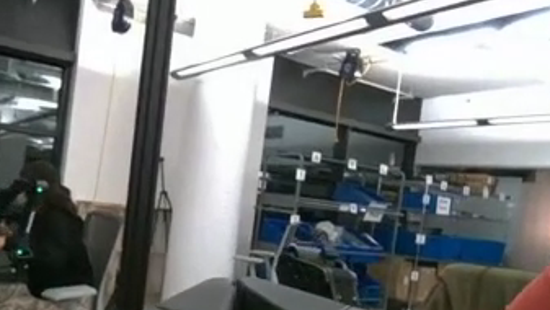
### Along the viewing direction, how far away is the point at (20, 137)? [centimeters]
I'd say 437.3 centimeters.

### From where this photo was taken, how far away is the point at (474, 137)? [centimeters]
556.9 centimeters or so.

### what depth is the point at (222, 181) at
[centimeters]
Depth: 461.6 centimeters.

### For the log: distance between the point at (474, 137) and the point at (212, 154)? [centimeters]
Estimated: 262.5 centimeters.

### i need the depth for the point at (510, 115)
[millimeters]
5382 millimeters from the camera.

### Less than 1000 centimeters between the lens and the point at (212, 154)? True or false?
true

